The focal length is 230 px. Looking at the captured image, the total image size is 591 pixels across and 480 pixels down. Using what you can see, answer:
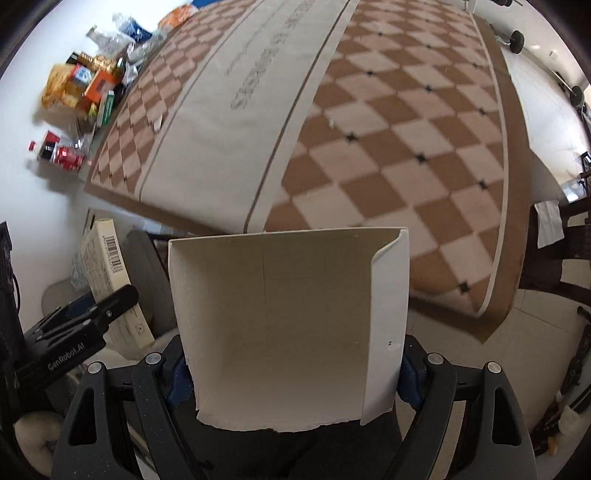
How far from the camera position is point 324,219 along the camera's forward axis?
0.230m

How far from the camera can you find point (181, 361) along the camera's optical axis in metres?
0.077

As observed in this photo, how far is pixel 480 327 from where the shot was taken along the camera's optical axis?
185 millimetres

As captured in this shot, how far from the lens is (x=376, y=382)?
7.4 centimetres

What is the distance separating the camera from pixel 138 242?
681mm

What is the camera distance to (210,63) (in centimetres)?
30.0

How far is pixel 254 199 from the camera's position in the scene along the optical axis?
0.253 meters

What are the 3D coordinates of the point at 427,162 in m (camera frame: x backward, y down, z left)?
(-0.203, -0.096, -0.145)

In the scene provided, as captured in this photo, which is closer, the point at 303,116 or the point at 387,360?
the point at 387,360

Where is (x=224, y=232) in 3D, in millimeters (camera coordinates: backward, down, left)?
(-267, -23, 84)

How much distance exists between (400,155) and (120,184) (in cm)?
46.8

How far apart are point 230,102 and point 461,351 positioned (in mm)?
1184

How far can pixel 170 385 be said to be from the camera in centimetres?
6.5

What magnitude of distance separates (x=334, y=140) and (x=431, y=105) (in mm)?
141

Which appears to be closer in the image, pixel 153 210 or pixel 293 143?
pixel 293 143

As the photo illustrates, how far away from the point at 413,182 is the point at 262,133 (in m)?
0.186

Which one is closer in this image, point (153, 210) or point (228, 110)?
point (228, 110)

